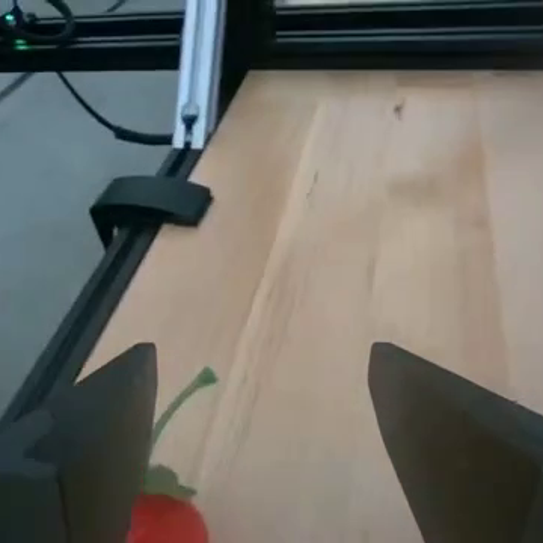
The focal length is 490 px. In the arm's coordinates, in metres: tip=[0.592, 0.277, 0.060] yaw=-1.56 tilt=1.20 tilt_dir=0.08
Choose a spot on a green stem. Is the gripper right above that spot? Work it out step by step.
Green stem: at (165, 483)
Going straight down, the gripper lands at: (290, 482)
Gap right in the image ≈ -0.040 m
Gap up in the image ≈ 0.001 m
Image right, in the arm's axes = (cos(yaw), sin(yaw)) = (cos(-1.56), sin(-1.56)) = (0.011, -1.000)
Image up, in the arm's axes = (-sin(yaw), cos(yaw)) = (1.000, 0.011)
Move = gap right · image right + gap up · image up = -0.040 · (0.011, -1.000) + 0.001 · (1.000, 0.011) = (0.001, 0.040) m
New position = tip + move = (0.592, 0.277) + (0.001, 0.040) = (0.593, 0.317) m
Distance to move = √(0.001² + 0.040²) = 0.040 m
Lined up (within 0.02 m)? 0.040 ≥ 0.02, so no
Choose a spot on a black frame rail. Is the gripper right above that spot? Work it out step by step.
Black frame rail: at (97, 296)
Going straight down, the gripper lands at: (290, 482)
Gap right in the image ≈ -0.078 m
Gap up in the image ≈ 0.087 m
Image right, in the arm's axes = (cos(yaw), sin(yaw)) = (cos(-1.56), sin(-1.56)) = (0.011, -1.000)
Image up, in the arm's axes = (-sin(yaw), cos(yaw)) = (1.000, 0.011)
Move = gap right · image right + gap up · image up = -0.078 · (0.011, -1.000) + 0.087 · (1.000, 0.011) = (0.086, 0.079) m
New position = tip + move = (0.592, 0.277) + (0.086, 0.079) = (0.678, 0.356) m
Distance to move = √(0.086² + 0.079²) = 0.117 m
Lined up (within 0.02 m)? 0.117 ≥ 0.02, so no
